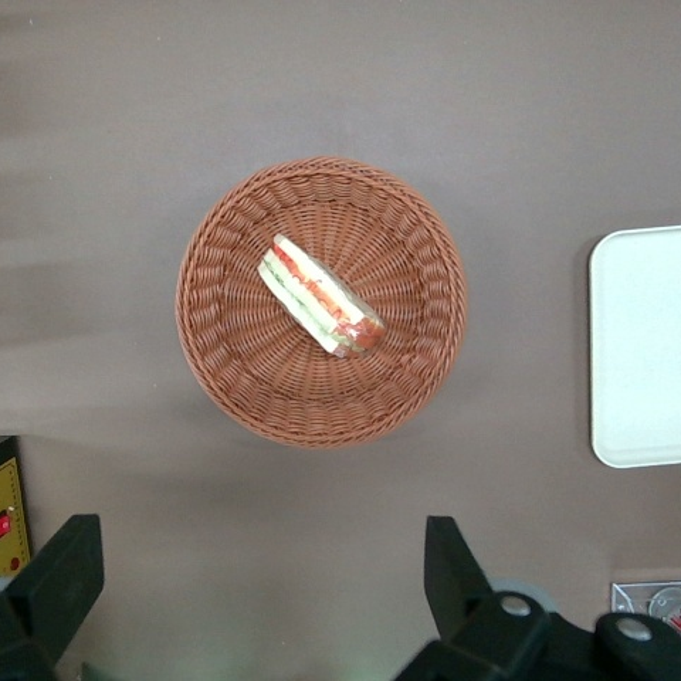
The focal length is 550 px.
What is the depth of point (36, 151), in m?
0.589
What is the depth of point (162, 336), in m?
0.618
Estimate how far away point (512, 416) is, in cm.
62.3
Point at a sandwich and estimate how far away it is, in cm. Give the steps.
Location: (322, 304)
Edge pixels: (297, 319), (338, 278)
Apparent span = sqrt((338 - 297)**2 + (319 - 278)**2) = 58 px
Real span ~ 5.4 cm
Distance = focal length * real span / apparent span = 550 * 5.4 / 58 = 51.2 cm
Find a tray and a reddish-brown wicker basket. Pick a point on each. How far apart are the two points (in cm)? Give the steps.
Tray: pixel (676, 290), depth ~ 59.6 cm
Reddish-brown wicker basket: pixel (348, 212), depth ~ 58.1 cm
Offset in the image plane ~ 36.8 cm
Depth offset = 59.6 - 58.1 = 1.5 cm
Distance = sqrt(offset in the image plane**2 + depth offset**2) = sqrt(36.8**2 + 1.5**2) = 36.8 cm
